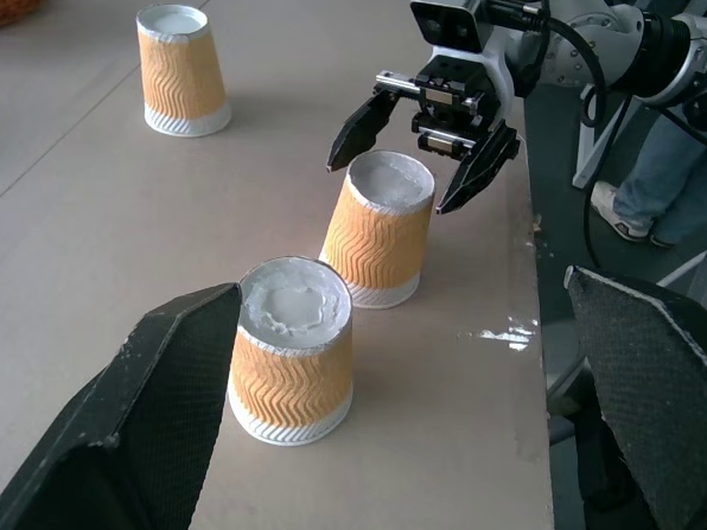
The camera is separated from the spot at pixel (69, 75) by 429 millimetres.
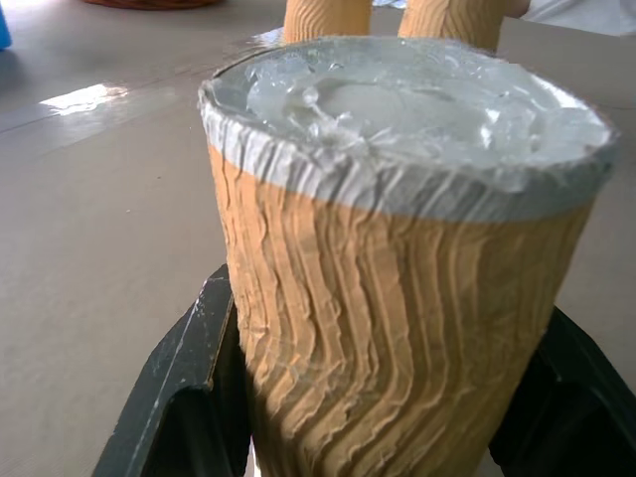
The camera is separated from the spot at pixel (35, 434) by 89 millimetres.
